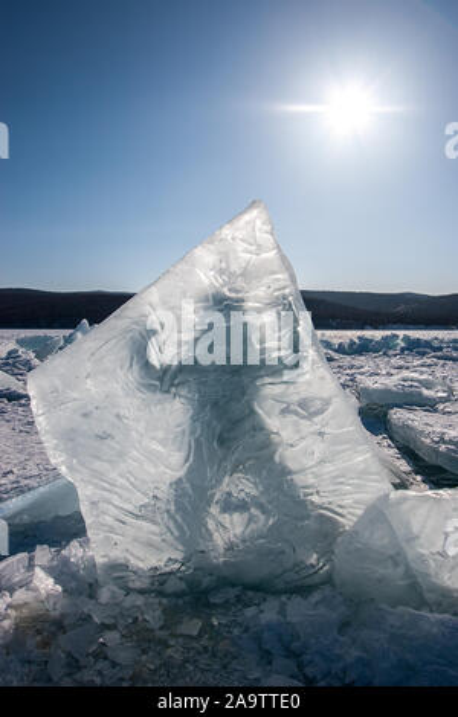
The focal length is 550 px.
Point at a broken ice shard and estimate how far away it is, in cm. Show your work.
Position in the image: (209, 427)
Edge pixels: (139, 293), (292, 583)
Size in pixels = √((292 - 139)² + (583 - 293)²) = 328 px
True size ≈ 87.0 cm
Depth = focal length · true size / size in pixels = 550 · 87.0 / 328 = 145.9 cm
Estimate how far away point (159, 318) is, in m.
1.487
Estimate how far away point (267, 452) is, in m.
1.456
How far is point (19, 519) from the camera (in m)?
1.870
